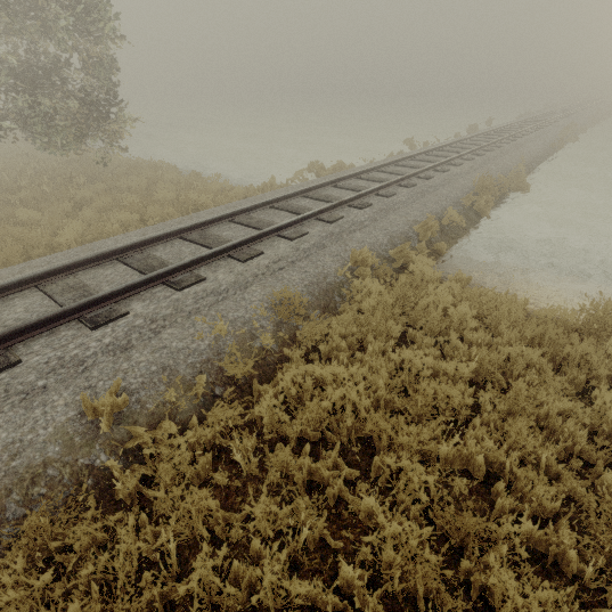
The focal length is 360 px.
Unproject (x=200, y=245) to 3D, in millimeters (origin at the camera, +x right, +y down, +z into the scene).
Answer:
(-2194, -1250, 7709)

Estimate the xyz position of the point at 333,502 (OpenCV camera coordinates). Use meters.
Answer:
(0.28, 1.99, 3.63)

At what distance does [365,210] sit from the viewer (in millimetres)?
9660

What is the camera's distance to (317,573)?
3.14m

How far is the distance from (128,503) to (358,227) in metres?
7.20

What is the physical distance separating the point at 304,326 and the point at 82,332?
3.13m

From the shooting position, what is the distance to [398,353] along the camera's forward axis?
4.88 meters

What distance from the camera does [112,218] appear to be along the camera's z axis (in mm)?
10295

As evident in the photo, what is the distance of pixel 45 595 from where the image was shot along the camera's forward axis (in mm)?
2881

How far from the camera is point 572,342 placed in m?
5.48

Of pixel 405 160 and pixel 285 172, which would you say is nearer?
pixel 405 160

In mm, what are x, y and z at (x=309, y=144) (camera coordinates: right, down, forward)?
(287, -11400, 26187)

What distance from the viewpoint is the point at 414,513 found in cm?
342

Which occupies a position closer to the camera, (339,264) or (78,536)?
(78,536)

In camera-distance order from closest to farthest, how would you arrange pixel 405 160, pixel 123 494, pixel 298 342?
pixel 123 494 < pixel 298 342 < pixel 405 160

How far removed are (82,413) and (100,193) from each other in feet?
31.1

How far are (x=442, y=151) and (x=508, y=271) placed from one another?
36.2 ft

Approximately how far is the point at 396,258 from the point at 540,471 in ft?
17.3

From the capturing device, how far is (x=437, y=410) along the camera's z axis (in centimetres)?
470

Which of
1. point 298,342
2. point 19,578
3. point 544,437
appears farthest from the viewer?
point 298,342

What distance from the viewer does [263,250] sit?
24.6 feet

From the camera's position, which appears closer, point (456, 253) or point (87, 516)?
point (87, 516)
